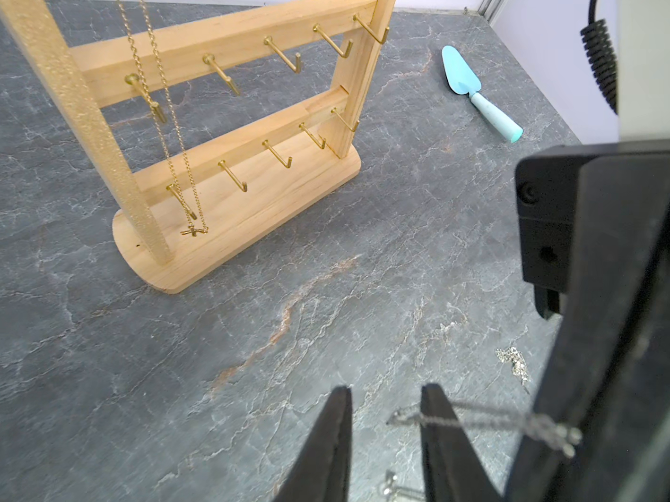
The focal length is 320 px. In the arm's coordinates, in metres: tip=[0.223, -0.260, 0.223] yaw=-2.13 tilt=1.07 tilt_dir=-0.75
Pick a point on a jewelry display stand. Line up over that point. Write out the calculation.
Jewelry display stand: at (237, 218)
Going straight down, the gripper lands at: (296, 425)
Gap right in the picture ≈ -0.081 m
Gap up in the picture ≈ 0.164 m
Picture right, in the arm's axes = (cos(yaw), sin(yaw)) = (cos(-2.13), sin(-2.13)) = (-0.531, -0.848)
Picture up, in the arm's axes = (-sin(yaw), cos(yaw)) = (0.848, -0.531)
Move = gap right * picture right + gap up * picture up = -0.081 * (-0.531, -0.848) + 0.164 * (0.848, -0.531) = (0.182, -0.018) m
Goal = tip + move = (0.223, -0.260) + (0.182, -0.018) = (0.405, -0.278) m
Length of the move = sqrt(0.182^2 + (-0.018)^2) = 0.183 m
Lined up already (within 0.02 m)? 0.183 >= 0.02, so no
